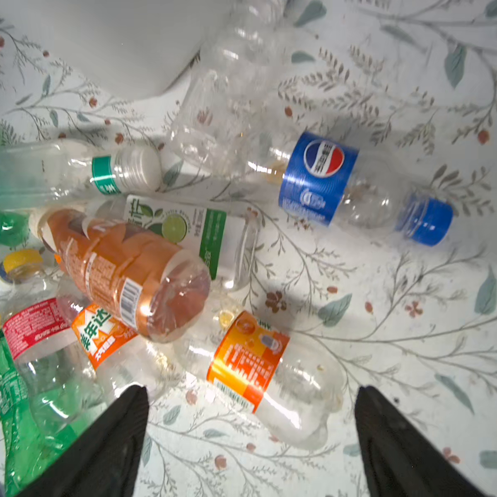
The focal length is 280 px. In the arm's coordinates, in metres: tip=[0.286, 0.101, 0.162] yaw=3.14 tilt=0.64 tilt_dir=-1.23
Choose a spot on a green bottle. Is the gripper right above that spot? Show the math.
Green bottle: at (32, 449)
Where the gripper would land: (287, 335)
Gap right in the image ~ -0.228 m
Gap up in the image ~ -0.100 m
Image right, in the arm's axes = (cos(yaw), sin(yaw)) = (cos(3.14), sin(3.14)) = (-1.000, 0.002)
Image up, in the arm's axes = (-sin(yaw), cos(yaw)) = (-0.002, -1.000)
Move = gap right * image right + gap up * image up = -0.228 * (-1.000, 0.002) + (-0.100) * (-0.002, -1.000) = (0.228, 0.100) m
New position = tip + move = (0.286, 0.101) + (0.228, 0.100) = (0.514, 0.201) m
Distance to move = sqrt(0.228**2 + 0.100**2) = 0.249 m
Lined up (within 0.02 m)? 0.249 >= 0.02, so no
